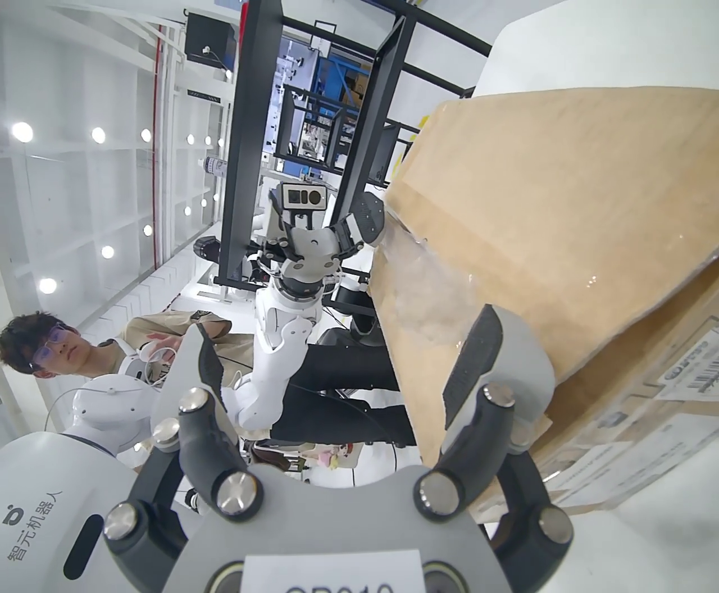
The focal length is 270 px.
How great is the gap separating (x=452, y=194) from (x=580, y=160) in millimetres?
102

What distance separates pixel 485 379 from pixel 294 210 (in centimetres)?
34.2

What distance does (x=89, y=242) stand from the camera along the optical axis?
390.1cm

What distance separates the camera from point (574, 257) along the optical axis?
0.110 metres

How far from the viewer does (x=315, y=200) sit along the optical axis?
0.374m

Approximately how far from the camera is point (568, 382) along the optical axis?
0.117 metres

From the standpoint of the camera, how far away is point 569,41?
0.311m

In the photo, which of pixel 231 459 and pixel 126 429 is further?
pixel 126 429

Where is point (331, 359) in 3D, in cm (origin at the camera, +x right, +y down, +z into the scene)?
(-7.0, 20.4, 86.2)

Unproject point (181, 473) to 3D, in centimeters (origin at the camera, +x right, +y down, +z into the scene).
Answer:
(-4.7, 4.8, 7.2)

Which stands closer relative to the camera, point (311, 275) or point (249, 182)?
point (311, 275)

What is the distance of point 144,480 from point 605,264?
0.532 feet

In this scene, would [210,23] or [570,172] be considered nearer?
[570,172]

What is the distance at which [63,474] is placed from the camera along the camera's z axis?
11.89 inches

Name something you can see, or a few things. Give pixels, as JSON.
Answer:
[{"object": "label", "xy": [685, 372]}]

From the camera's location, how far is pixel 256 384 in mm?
555

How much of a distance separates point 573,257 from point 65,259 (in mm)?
5461

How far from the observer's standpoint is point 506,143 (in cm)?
17.0
